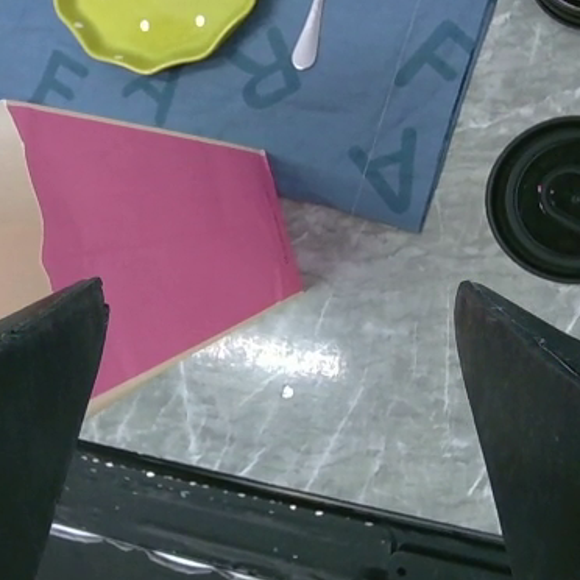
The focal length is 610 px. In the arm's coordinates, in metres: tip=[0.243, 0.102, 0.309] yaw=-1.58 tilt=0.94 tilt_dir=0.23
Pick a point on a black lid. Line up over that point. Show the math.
Black lid: pixel (576, 189)
Spot straight below the gripper: (425, 258)
Gap right in the picture ≈ 0.089 m
Gap up in the picture ≈ 0.039 m
Picture right, in the arm's axes = (cos(yaw), sin(yaw)) = (cos(-1.58), sin(-1.58)) = (-0.009, -1.000)
Picture up, in the arm's axes = (-sin(yaw), cos(yaw)) = (1.000, -0.009)
Move = gap right × picture right + gap up × picture up = 0.089 × (-0.009, -1.000) + 0.039 × (1.000, -0.009) = (0.038, -0.089) m
Goal = tip + move = (0.243, 0.102) + (0.038, -0.089) = (0.281, 0.013) m
Distance to move = √(0.038² + (-0.089)²) = 0.097 m
Lined up before moving (within 0.02 m)? 0.097 ≥ 0.02, so no
